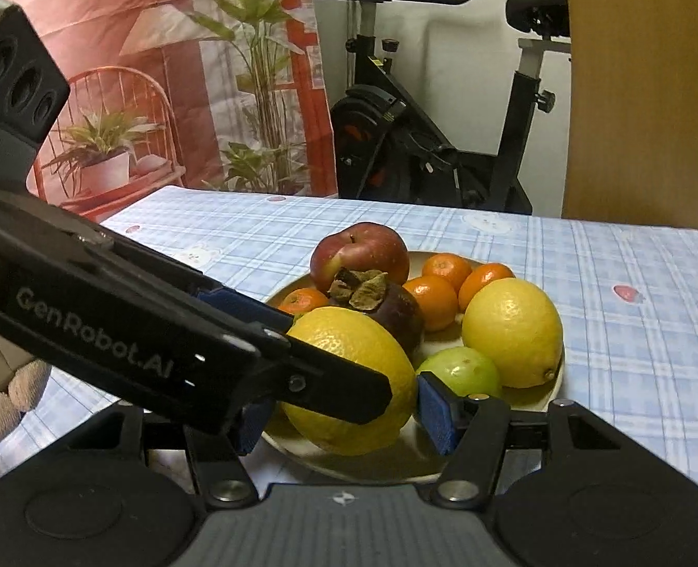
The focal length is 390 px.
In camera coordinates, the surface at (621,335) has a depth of 22.2cm.
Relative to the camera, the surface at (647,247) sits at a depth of 31.4cm.
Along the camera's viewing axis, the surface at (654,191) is 37.1cm out.
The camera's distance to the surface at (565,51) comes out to 61.8cm.
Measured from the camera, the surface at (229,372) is 7.6cm away.
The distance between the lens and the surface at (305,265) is 35.0cm.
